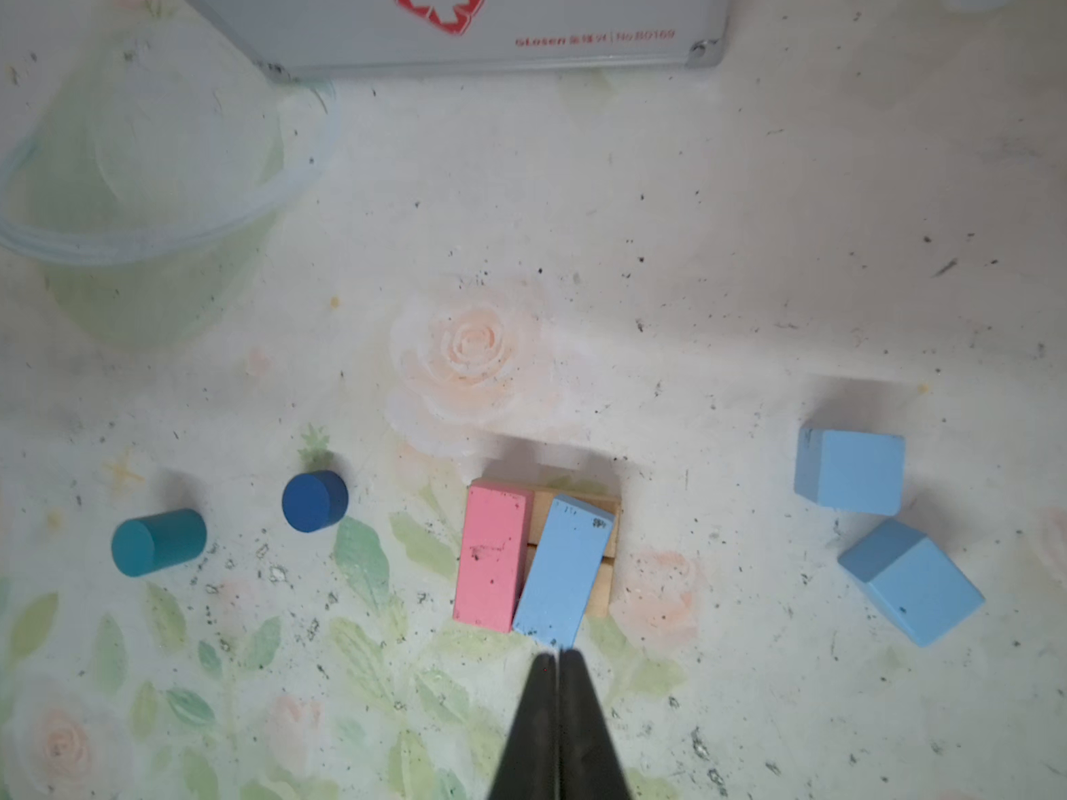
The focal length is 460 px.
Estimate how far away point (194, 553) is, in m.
0.271
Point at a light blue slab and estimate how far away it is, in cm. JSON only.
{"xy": [576, 535], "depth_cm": 20.3}
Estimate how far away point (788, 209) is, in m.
0.214
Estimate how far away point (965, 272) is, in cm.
20.0
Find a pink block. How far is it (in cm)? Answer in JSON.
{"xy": [499, 509], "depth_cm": 21.0}
